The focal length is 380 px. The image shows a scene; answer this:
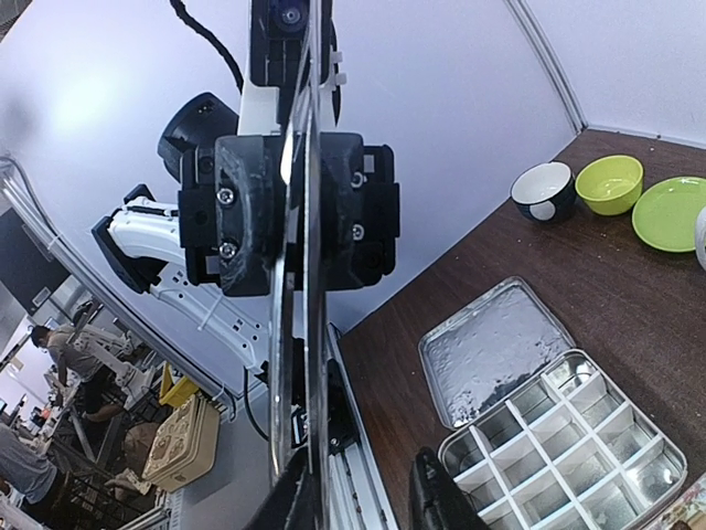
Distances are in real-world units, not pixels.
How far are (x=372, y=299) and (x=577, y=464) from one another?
51.9cm

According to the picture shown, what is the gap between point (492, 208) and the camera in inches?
30.08

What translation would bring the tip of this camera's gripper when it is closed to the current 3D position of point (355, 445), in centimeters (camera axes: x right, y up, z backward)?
(-0.6, -20.5, -39.6)

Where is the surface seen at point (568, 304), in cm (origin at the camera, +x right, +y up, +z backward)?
(27.3, -5.5, -43.2)

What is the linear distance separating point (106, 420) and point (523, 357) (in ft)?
12.204

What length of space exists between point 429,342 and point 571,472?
1.012 ft

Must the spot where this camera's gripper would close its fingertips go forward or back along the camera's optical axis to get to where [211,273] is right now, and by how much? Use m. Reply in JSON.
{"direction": "forward", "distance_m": 0.074}

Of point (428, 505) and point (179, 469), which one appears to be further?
point (179, 469)

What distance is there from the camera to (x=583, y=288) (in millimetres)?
432

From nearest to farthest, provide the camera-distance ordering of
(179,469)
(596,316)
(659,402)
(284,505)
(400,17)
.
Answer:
(284,505) → (659,402) → (596,316) → (400,17) → (179,469)

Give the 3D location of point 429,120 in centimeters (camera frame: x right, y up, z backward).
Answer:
(13.5, 26.7, -67.1)

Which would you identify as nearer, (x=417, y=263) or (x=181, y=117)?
(x=181, y=117)

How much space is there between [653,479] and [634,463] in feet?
0.140

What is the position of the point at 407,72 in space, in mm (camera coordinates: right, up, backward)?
(91, 349, -629)

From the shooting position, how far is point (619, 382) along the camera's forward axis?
31.3cm

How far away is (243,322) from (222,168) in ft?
1.269

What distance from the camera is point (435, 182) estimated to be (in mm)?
716

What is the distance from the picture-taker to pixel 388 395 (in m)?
0.528

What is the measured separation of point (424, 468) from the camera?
78 mm

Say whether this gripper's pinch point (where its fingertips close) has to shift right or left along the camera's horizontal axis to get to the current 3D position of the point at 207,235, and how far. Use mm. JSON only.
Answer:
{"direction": "left", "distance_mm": 70}

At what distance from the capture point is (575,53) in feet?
1.927

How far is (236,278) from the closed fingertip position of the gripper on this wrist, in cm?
8.1

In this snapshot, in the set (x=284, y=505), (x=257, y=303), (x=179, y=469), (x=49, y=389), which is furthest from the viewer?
(x=49, y=389)

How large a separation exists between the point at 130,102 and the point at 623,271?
2.631 ft

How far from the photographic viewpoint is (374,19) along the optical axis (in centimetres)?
58.0

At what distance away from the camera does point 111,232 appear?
1.235ft

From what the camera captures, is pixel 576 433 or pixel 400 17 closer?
pixel 576 433
